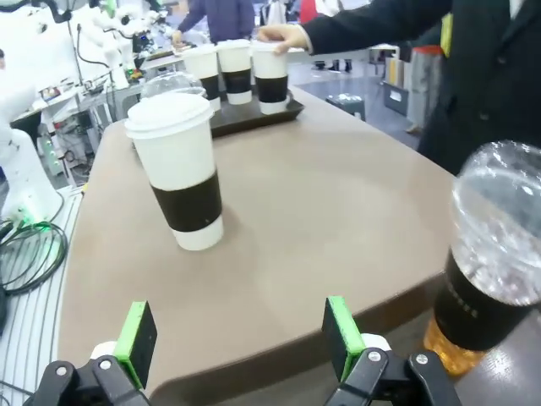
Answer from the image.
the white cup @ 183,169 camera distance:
28.4 centimetres
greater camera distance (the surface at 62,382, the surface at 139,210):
the surface at 139,210
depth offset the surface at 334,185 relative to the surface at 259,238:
7.8 centimetres
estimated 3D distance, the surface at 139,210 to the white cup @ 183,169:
19.1 centimetres
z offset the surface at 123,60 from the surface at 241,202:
170.8 centimetres
